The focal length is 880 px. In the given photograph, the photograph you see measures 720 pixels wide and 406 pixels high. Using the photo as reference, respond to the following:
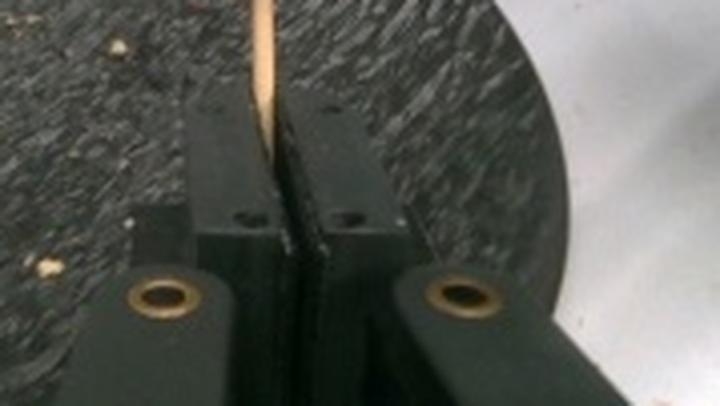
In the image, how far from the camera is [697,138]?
10.50 inches

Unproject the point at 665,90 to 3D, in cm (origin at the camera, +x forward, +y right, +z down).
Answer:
(27.5, 8.6, -3.4)

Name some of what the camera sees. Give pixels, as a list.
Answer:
- stick [259, 38]

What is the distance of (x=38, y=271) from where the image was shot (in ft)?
0.537

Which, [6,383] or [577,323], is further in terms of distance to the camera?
[577,323]

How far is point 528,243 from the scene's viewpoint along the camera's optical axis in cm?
19.6

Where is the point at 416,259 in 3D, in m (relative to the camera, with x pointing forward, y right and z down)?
(0.082, 0.005, 0.005)

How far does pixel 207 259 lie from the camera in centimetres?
7.8

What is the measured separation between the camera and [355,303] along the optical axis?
0.264ft

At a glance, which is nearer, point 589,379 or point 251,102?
point 589,379

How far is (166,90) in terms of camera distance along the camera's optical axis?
0.202 metres

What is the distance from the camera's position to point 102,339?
65mm

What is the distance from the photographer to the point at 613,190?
24.4cm

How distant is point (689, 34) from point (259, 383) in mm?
250

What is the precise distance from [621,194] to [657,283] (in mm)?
25

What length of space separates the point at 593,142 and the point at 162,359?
0.205 metres

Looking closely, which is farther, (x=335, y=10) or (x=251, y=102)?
(x=335, y=10)

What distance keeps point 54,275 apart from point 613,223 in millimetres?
141
